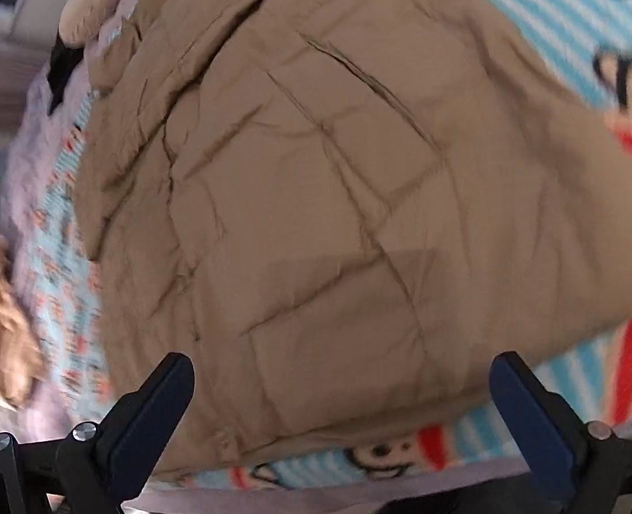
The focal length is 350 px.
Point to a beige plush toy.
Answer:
[2,323]

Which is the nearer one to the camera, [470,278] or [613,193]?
[613,193]

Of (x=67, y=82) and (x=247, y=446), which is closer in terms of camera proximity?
(x=247, y=446)

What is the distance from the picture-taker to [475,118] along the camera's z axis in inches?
5.62

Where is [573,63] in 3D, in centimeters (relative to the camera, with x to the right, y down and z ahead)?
(13.5, -10.4, 13.0)

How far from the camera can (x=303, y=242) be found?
19.2 cm

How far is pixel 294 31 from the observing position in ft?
0.706

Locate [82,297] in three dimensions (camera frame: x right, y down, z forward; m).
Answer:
(-0.460, 0.079, 0.579)

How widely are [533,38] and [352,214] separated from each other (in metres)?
0.149

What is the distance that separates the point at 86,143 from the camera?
1.511 feet

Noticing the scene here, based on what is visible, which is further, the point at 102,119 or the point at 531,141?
the point at 102,119

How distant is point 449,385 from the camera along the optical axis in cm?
14.3

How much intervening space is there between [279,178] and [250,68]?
0.110 m

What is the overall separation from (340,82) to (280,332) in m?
0.147

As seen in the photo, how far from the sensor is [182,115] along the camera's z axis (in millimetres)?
306

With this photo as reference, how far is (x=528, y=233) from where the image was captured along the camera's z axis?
0.125m

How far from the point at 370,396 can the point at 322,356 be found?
34 millimetres

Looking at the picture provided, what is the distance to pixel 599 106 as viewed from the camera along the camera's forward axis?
0.124 meters
